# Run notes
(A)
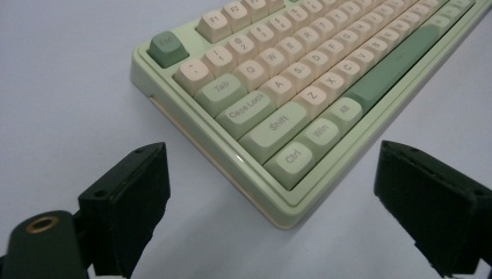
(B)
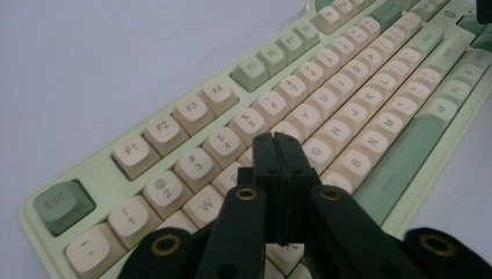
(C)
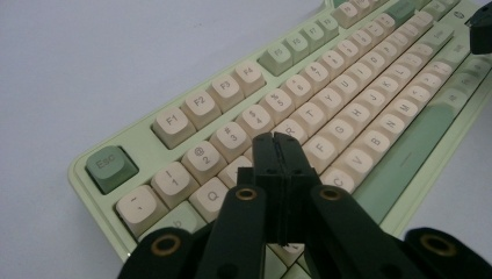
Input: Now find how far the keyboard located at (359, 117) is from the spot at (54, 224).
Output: 0.188 m
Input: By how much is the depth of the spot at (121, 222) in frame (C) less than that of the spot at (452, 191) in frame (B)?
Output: 0.042 m
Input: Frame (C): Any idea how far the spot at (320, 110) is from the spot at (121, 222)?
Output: 0.124 m
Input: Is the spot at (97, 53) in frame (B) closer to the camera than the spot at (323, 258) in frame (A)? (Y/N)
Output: N
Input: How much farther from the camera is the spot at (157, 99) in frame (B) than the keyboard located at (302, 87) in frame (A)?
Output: 0.036 m
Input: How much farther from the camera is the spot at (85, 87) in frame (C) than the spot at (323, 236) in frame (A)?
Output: 0.062 m
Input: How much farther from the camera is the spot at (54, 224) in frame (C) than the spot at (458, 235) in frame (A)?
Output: 0.079 m
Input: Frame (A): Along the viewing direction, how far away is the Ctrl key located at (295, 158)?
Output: 0.126 m
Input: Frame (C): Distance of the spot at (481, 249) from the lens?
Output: 0.144 m
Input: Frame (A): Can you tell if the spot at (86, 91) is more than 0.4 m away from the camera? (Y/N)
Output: N
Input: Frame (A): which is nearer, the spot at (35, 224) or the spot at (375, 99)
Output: The spot at (35, 224)
